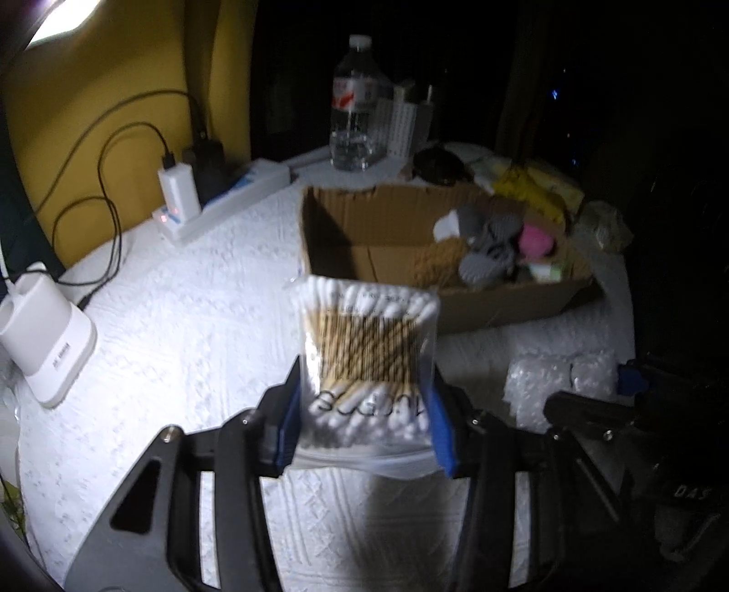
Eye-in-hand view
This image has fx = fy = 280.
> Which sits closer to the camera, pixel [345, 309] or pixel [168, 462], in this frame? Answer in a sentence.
Pixel [168, 462] is closer to the camera.
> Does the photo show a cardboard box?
Yep
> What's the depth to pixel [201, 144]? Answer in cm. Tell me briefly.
24.4 centimetres.
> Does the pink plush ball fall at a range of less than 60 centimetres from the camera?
Yep
